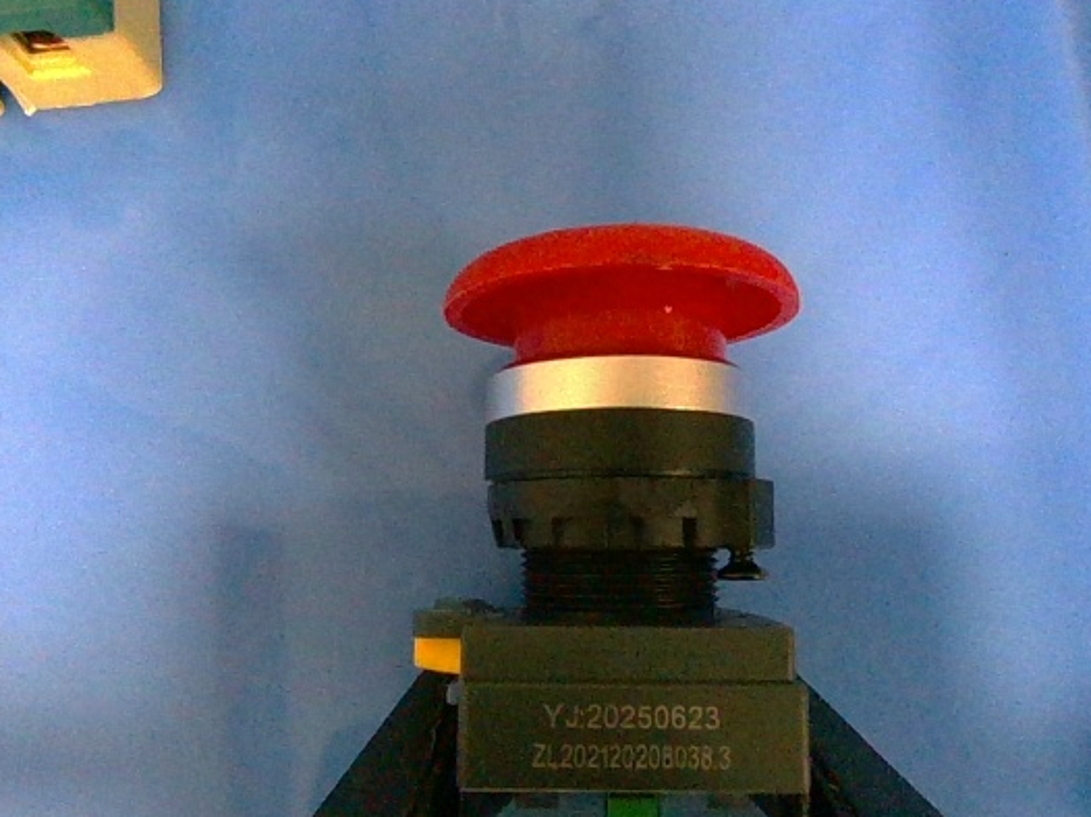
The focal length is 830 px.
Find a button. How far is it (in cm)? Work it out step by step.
Location: (621, 289)
Endpoints: (448, 294), (797, 291)
Size in the image = √((797 - 448)² + (294 - 291)²) = 349 px
Real size ≈ 3.6 cm
Depth = focal length · real size / size in the image = 830 · 3.6 / 349 = 8.6 cm
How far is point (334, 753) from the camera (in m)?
0.111
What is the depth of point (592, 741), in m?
0.075
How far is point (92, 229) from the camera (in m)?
0.123
